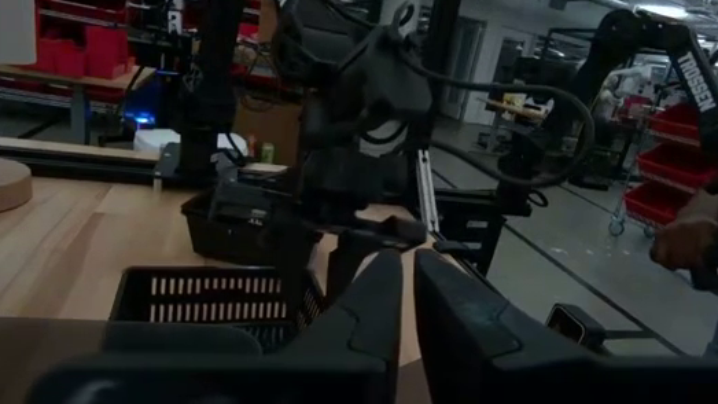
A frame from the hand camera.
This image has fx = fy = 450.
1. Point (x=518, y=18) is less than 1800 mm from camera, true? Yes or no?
no
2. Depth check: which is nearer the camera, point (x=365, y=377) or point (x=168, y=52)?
point (x=365, y=377)
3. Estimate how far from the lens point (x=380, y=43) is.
335 mm
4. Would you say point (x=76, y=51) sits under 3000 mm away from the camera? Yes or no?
yes
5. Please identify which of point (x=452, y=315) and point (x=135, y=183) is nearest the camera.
point (x=452, y=315)
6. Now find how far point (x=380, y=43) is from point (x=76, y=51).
2394 mm
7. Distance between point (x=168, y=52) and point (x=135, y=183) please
2778 mm
